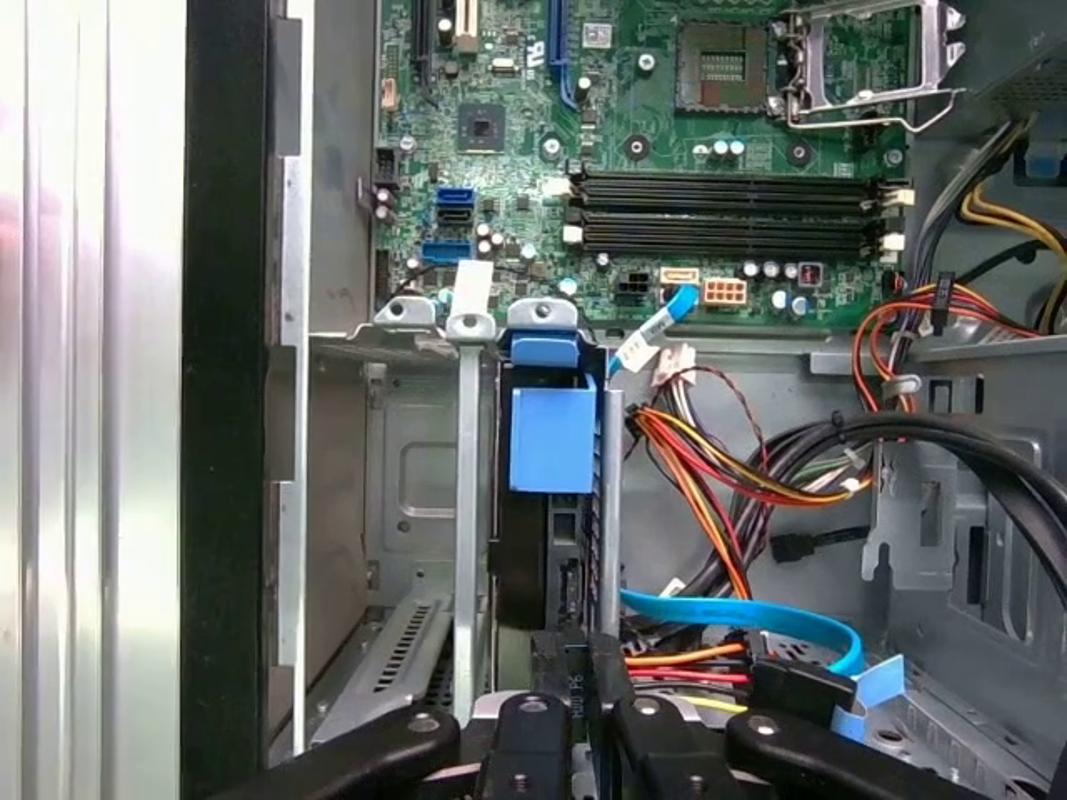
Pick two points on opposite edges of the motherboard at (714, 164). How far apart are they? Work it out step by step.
True size ≈ 24.6 cm
Edge pixels: (375, 164), (906, 164)
Size in the image = 906 − 375 = 531 px
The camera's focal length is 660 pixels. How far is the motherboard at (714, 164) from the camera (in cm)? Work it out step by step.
Depth = focal length × true size ÷ size in the image = 660 × 24.6 ÷ 531 = 30.6 cm
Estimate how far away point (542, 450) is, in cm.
16.6
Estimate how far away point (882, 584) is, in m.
0.32
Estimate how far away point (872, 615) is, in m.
0.33
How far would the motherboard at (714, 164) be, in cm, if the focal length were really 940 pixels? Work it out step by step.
Depth = focal length × true size ÷ size in the image = 940 × 24.6 ÷ 531 = 43.5 cm
